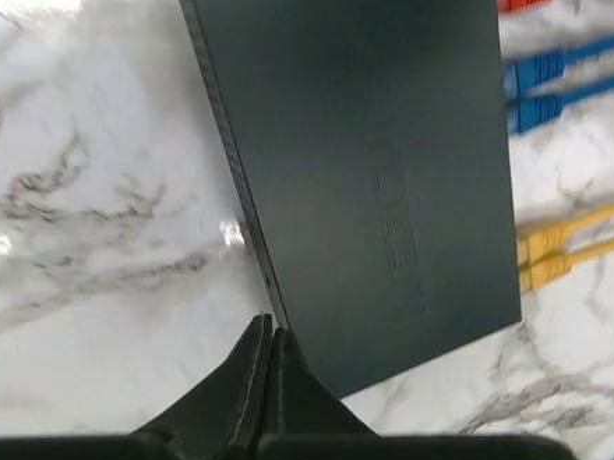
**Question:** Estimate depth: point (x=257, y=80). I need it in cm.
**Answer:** 16.9cm

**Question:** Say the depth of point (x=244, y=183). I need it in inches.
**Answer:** 7.0in

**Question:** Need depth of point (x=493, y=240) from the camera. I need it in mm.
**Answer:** 216mm

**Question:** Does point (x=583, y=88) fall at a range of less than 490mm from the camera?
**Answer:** Yes

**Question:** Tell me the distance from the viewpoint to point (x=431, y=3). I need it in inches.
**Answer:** 7.1in

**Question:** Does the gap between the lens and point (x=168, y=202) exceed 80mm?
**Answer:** Yes

